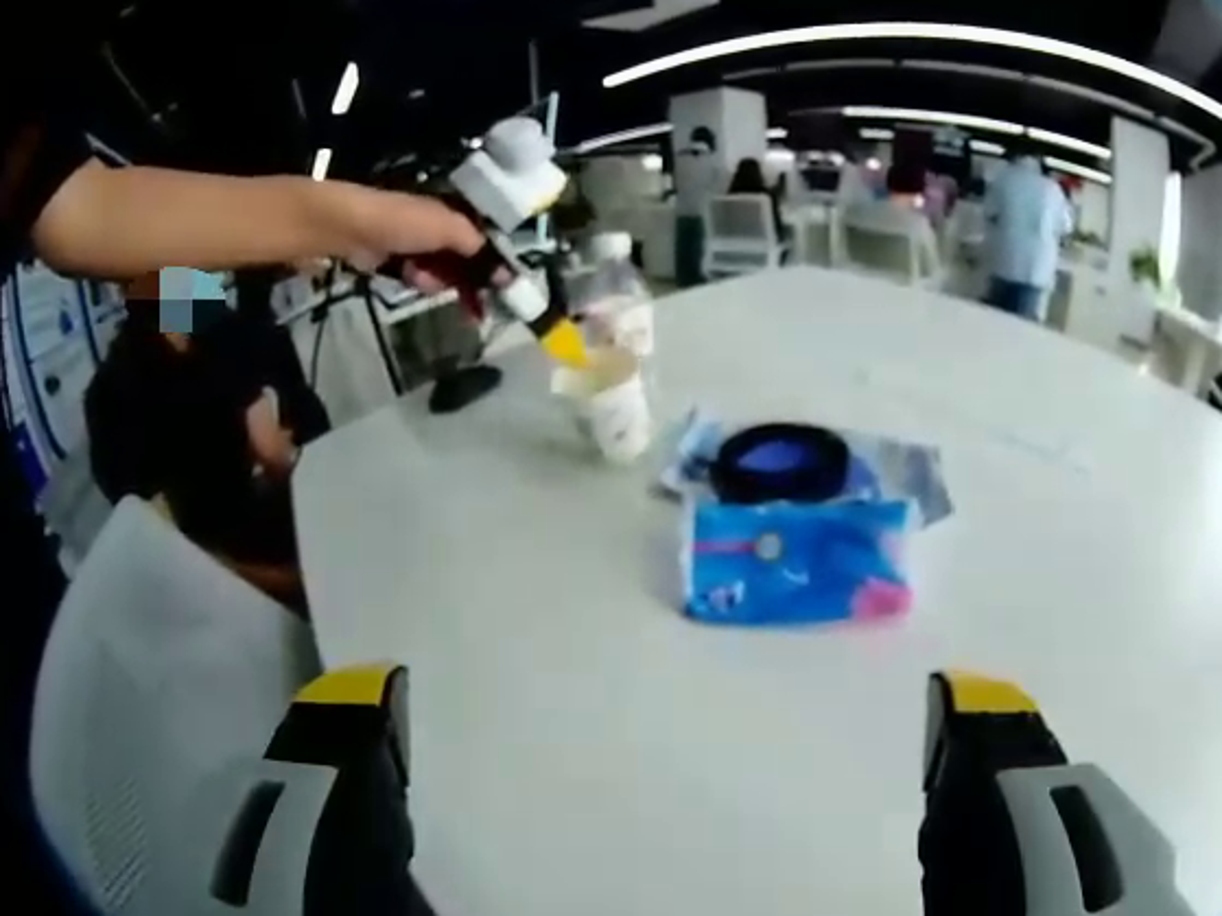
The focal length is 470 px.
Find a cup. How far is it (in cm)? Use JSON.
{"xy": [606, 396], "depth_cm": 33.2}
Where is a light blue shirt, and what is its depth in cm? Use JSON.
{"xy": [1028, 256], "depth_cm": 166.1}
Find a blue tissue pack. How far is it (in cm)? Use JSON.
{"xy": [766, 562], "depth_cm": 26.5}
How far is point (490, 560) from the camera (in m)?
0.303
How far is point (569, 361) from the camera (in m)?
0.336
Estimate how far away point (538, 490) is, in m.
0.368
